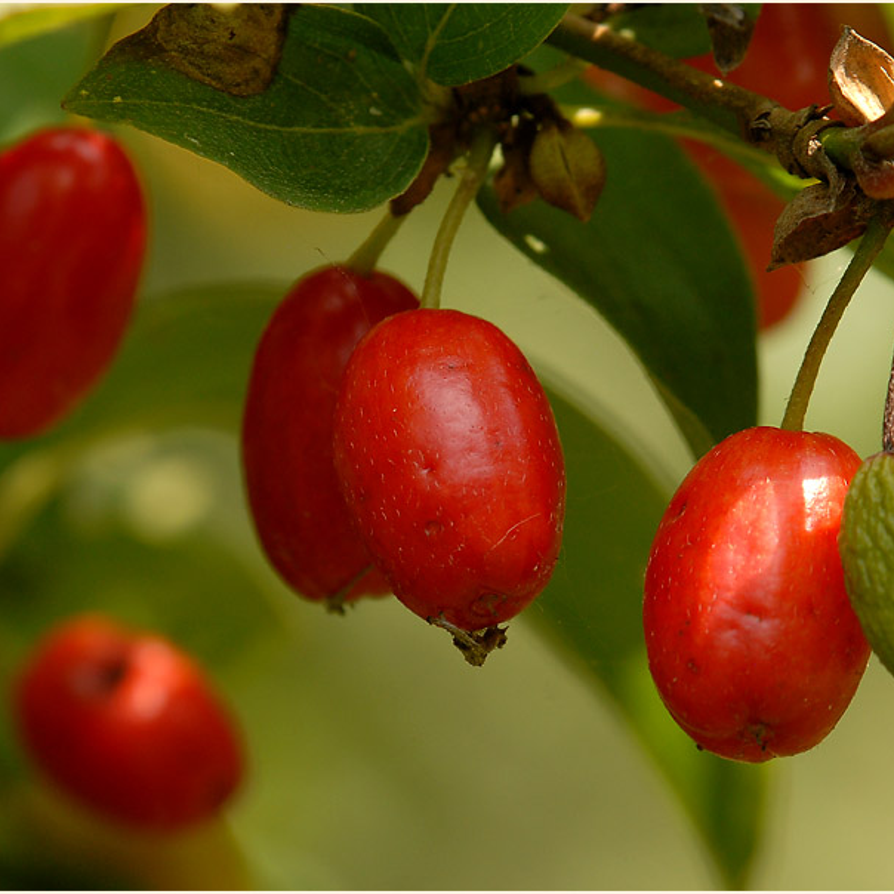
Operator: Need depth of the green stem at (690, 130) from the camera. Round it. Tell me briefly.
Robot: Around 5 inches.
